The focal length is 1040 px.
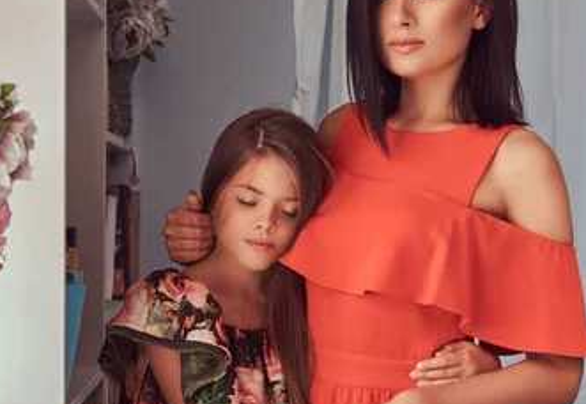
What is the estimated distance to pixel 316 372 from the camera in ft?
4.90

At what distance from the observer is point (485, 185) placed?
59.0 inches

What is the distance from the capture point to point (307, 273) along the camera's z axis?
1.46m

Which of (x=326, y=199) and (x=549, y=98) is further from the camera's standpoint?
(x=549, y=98)

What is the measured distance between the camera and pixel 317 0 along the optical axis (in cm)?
230

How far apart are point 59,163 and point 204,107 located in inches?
47.2

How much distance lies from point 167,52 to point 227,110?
0.20 metres

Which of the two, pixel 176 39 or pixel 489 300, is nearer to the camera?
pixel 489 300

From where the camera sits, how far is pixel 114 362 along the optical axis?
150 centimetres

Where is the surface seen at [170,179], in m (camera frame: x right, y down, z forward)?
(-0.30, -0.05, 2.52)

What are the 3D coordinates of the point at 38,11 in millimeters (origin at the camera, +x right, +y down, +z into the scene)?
(-329, -246, 1342)

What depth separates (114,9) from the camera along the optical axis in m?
2.13

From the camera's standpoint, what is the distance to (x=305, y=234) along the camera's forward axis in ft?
4.83

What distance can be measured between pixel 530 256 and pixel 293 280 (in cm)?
34

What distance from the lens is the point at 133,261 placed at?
233cm

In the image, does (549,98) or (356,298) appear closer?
(356,298)

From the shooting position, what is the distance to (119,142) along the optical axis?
1993mm

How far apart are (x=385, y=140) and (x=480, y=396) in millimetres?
392

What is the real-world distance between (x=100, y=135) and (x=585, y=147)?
117 centimetres

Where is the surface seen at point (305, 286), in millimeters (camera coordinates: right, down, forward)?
(18, 125, 1542)

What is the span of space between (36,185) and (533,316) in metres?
0.70
